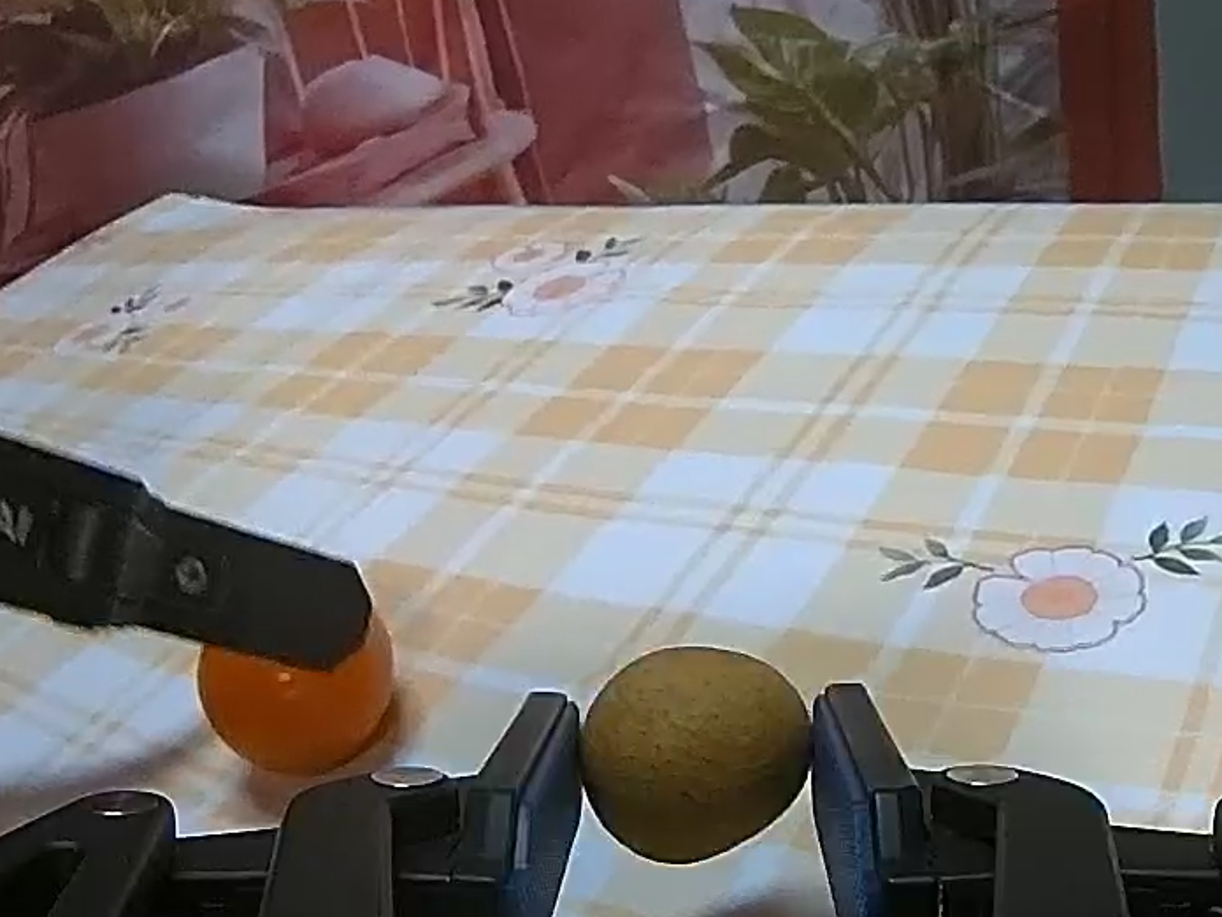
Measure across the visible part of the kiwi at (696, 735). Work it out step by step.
True size: about 2.3 cm
Opposite edges: (696, 647), (696, 861)
Size in pixels = 861 - 647 = 214 px
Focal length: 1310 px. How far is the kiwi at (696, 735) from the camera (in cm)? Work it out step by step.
Depth = focal length * true size / size in pixels = 1310 * 2.3 / 214 = 14.1 cm
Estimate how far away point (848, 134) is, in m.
0.87
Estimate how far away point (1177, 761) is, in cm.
18.4
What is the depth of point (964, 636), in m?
0.22
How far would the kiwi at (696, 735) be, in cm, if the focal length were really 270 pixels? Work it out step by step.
Depth = focal length * true size / size in pixels = 270 * 2.3 / 214 = 2.9 cm
